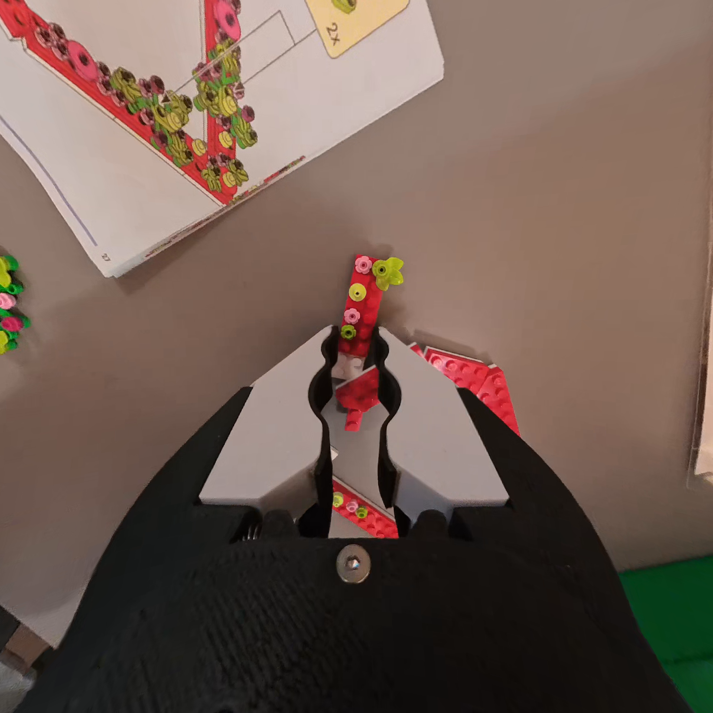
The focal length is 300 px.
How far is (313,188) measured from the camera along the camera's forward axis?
0.133 metres

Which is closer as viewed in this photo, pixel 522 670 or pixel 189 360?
pixel 522 670

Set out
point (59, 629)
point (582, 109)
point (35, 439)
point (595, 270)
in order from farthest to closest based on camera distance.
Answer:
1. point (59, 629)
2. point (35, 439)
3. point (595, 270)
4. point (582, 109)

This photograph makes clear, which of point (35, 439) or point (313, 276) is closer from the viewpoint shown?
point (313, 276)

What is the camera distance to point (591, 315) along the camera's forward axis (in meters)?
0.152

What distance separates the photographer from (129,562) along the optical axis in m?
0.054

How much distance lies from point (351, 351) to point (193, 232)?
3.65 inches

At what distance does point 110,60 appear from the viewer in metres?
0.114

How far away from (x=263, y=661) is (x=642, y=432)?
0.226 meters

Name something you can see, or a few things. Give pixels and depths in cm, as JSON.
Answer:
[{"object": "red wedge plate", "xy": [357, 393], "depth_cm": 15.2}, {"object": "counter", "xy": [540, 231], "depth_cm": 13.8}, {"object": "red strip", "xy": [362, 305], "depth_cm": 14.3}, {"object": "open instruction booklet", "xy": [193, 116], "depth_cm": 12.2}]

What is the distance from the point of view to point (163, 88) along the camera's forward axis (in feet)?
0.387

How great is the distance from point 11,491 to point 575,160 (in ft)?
1.200

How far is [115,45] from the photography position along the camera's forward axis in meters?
0.112

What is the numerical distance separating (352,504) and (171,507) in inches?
5.48

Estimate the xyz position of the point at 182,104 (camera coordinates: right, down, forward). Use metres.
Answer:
(-0.070, -0.101, 0.120)

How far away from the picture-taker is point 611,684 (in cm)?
3.8

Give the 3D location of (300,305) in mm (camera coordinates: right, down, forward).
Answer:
(-28, -26, 151)

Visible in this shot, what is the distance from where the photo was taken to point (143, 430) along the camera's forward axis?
17.7 cm
